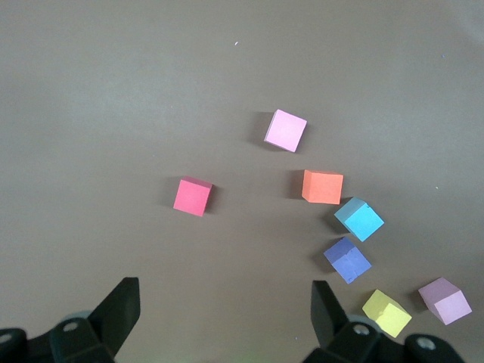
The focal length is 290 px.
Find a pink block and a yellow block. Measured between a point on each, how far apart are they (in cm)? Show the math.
Pink block: at (286, 128), depth ≈ 55.3 cm
Yellow block: at (382, 309), depth ≈ 62.5 cm
Difference in the image plane ≈ 43.4 cm
Depth difference = 62.5 - 55.3 = 7.2 cm
Distance = sqrt(difference in the image plane^2 + depth difference^2) = sqrt(43.4^2 + 7.2^2) = 44.0 cm
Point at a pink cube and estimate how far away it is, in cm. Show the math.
Pixel: (193, 190)
Edges: (177, 191), (206, 200)
Apparent size = sqrt((206 - 177)^2 + (200 - 191)^2) = 30 px
Actual size ≈ 5.8 cm
Distance = focal length * actual size / apparent size = 290 * 5.8 / 30 = 56.1 cm
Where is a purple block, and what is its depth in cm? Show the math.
Pixel: (349, 261)
Edges: (336, 269), (359, 250)
Apparent size = sqrt((359 - 336)^2 + (269 - 250)^2) = 30 px
Actual size ≈ 6.0 cm
Distance = focal length * actual size / apparent size = 290 * 6.0 / 30 = 58.0 cm
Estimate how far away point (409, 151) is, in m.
0.626
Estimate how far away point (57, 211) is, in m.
0.626
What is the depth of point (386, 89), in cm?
60.4
